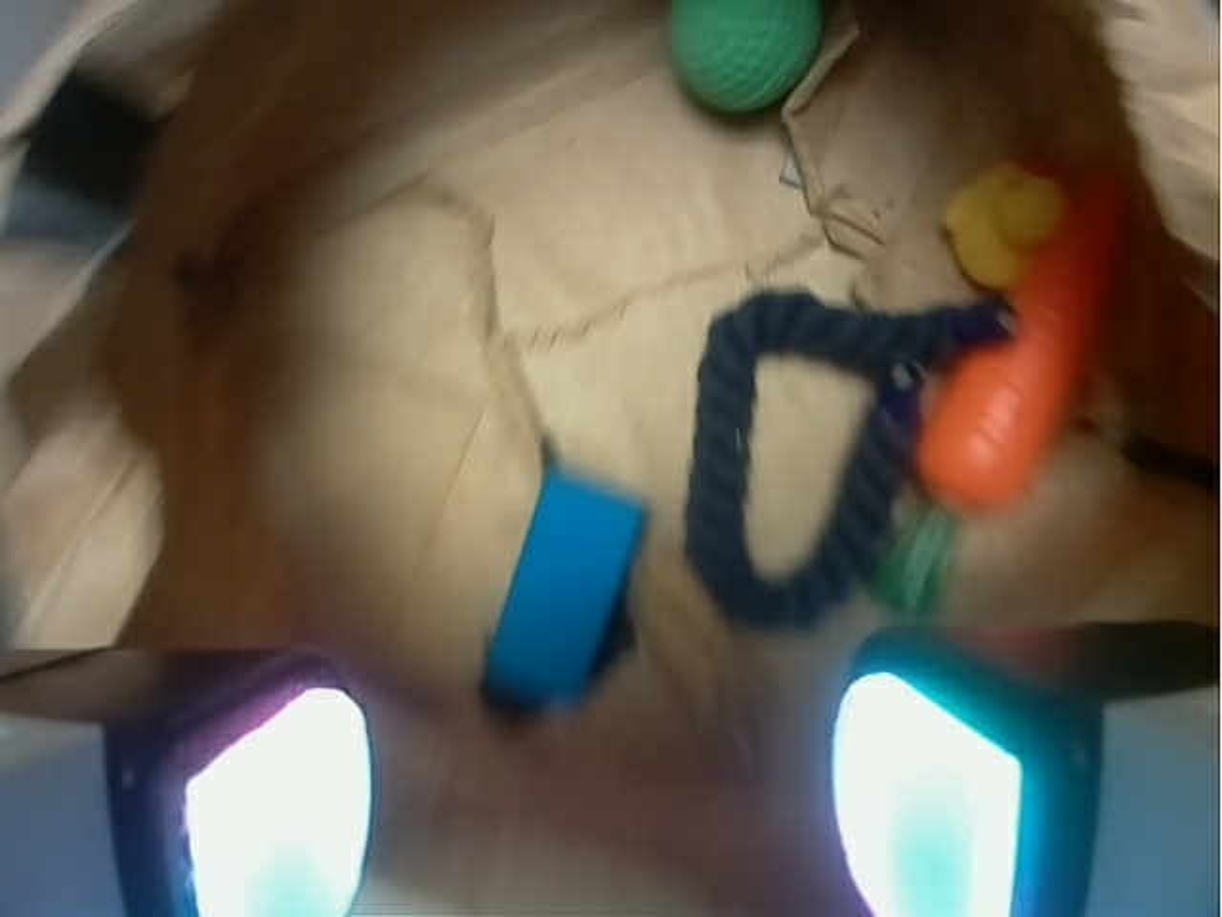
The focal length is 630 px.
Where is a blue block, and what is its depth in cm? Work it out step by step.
Pixel: (583, 535)
Opposite edges: (512, 579), (614, 612)
Apparent span = sqrt((614 - 512)^2 + (612 - 579)^2) = 107 px
True span: about 3.0 cm
Distance from the camera = focal length * true span / apparent span = 630 * 3.0 / 107 = 17.7 cm
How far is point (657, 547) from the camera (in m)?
0.186
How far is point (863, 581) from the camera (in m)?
0.174
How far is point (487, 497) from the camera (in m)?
0.193
